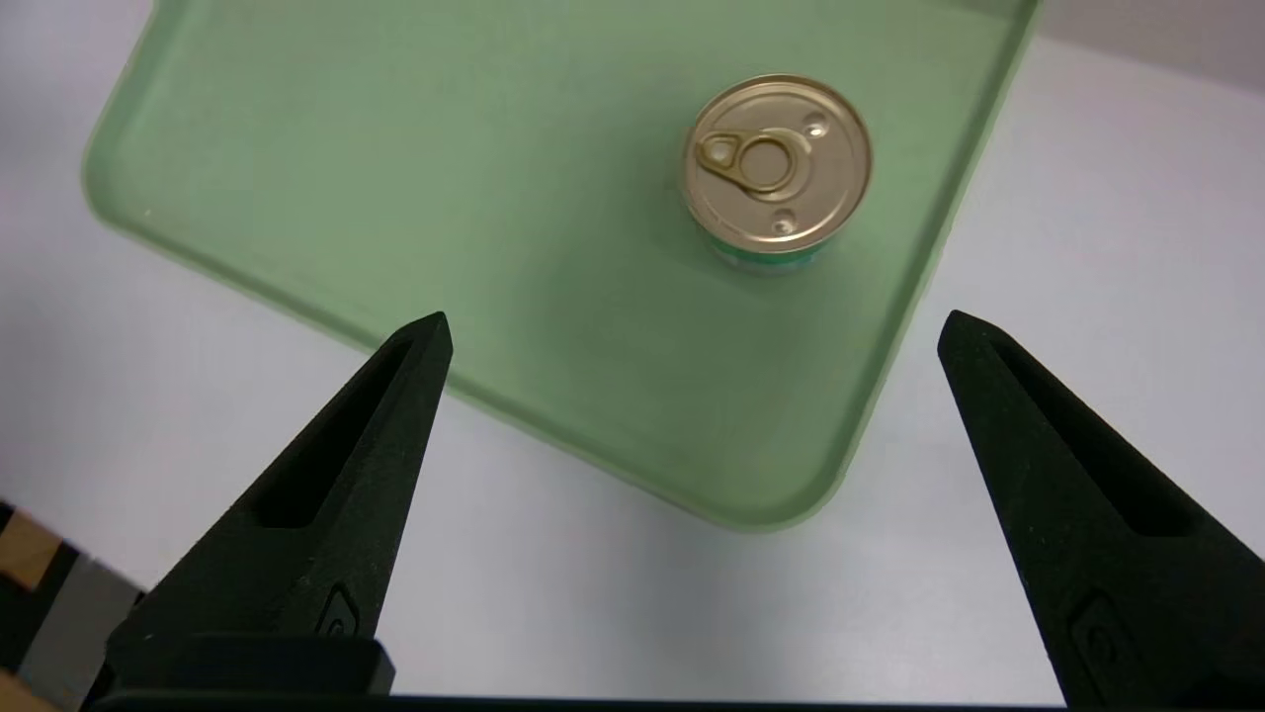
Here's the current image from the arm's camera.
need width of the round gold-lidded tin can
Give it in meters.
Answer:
approximately 0.066 metres
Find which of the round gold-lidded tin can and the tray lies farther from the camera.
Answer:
the tray
